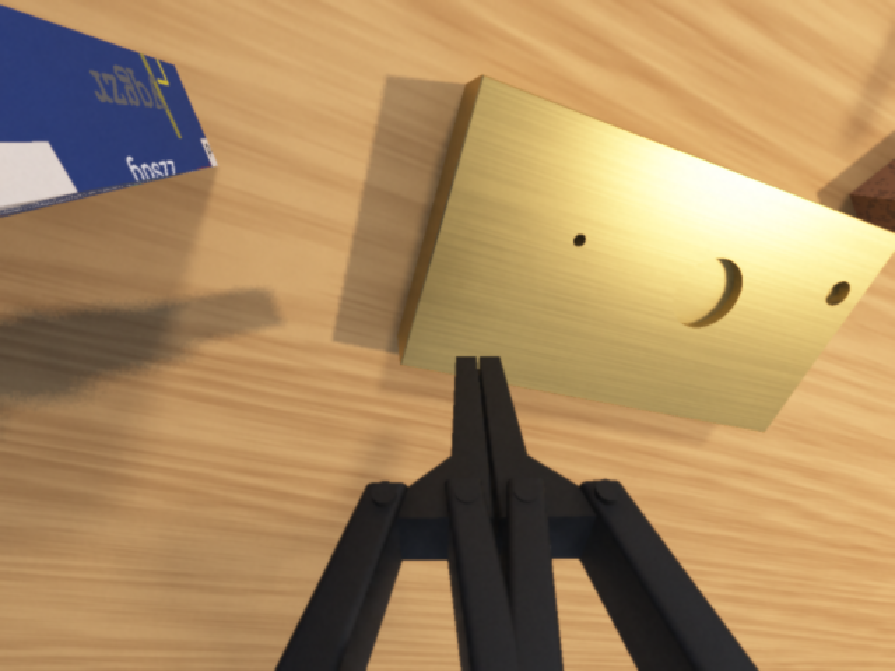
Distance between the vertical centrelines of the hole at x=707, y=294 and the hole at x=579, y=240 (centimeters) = 6.1
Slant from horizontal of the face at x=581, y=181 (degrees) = 0
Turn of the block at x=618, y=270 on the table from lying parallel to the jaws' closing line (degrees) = 17
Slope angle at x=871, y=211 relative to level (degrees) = 90
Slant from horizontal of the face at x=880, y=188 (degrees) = 90
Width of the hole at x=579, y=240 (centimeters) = 0.5
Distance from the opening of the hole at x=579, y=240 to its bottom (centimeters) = 0.7
